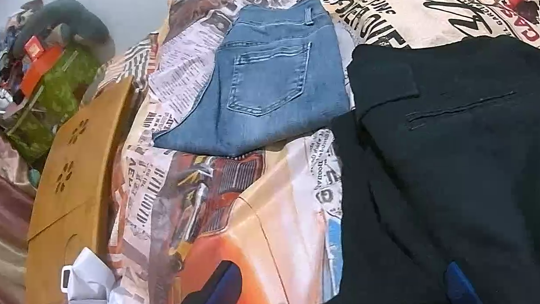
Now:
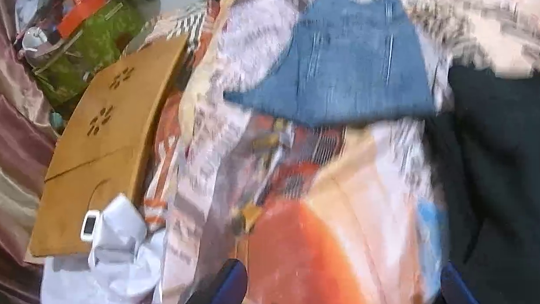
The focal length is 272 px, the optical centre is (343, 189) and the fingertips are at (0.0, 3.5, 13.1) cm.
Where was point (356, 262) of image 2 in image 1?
[270, 292]
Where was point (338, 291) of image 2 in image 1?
out of view
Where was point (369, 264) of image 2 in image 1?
[281, 293]
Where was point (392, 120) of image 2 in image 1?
[308, 135]
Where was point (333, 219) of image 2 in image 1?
[250, 248]
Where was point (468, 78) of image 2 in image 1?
[366, 62]
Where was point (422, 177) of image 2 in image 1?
[333, 192]
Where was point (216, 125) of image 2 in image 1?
[144, 172]
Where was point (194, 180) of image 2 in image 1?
[133, 226]
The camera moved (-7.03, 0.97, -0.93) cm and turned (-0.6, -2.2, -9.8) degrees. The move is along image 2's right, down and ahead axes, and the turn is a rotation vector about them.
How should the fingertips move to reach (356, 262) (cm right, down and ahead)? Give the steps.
Match in image 1: (270, 292)
Lens distortion: too large to triangulate
Estimated depth ≈ 20.1 cm
Right of the camera = (x - centre x) · depth / focal length = (356 - 343) · 20.1 / 272 = 1.0 cm
Down from the camera = (y - centre y) · depth / focal length = (262 - 189) · 20.1 / 272 = 5.4 cm
Offset = (right, down, depth) - fingertips = (1.0, 5.4, 20.1) - (0.0, 3.5, 13.1) = (1.0, 1.9, 7.0) cm
Between the fingers? no
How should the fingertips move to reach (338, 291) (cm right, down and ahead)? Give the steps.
Match in image 1: out of view, so can't triangulate
Estimated depth ≈ 18.8 cm
Right of the camera ≈ -0.3 cm
Down from the camera ≈ 7.4 cm
Offset = (right, down, depth) - fingertips = (-0.3, 7.4, 18.8) - (0.0, 3.5, 13.1) = (-0.3, 3.9, 5.7) cm
Between the fingers? no
